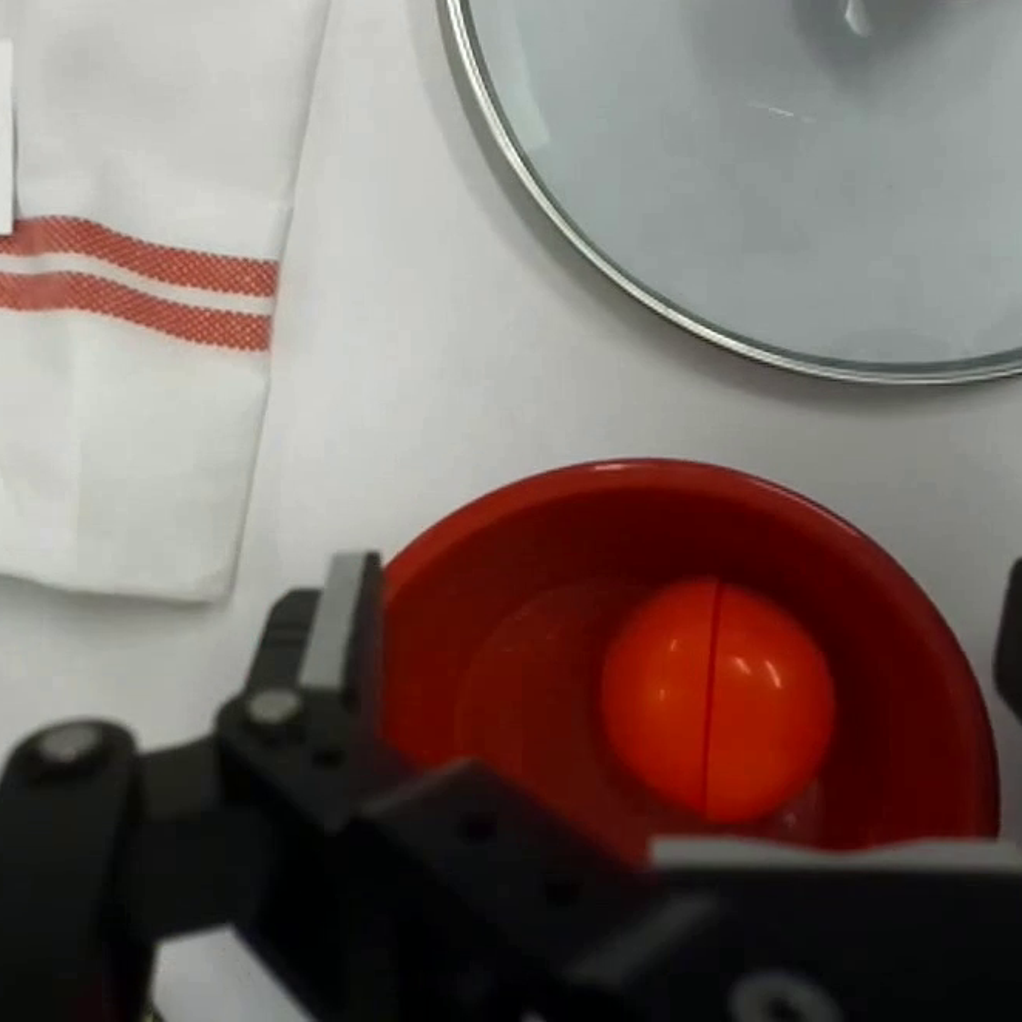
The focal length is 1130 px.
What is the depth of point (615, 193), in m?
0.303
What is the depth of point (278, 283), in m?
0.313
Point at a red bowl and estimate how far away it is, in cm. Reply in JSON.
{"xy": [516, 584], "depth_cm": 30.1}
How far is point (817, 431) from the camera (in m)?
0.308
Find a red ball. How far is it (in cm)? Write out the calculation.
Pixel: (715, 700)
Edges: (617, 633), (819, 768)
Span in pixels = √((819 - 617)² + (768 - 633)²) = 243 px
True span ≈ 5.8 cm
Depth = focal length × true span / span in pixels = 1130 × 5.8 / 243 = 27.0 cm
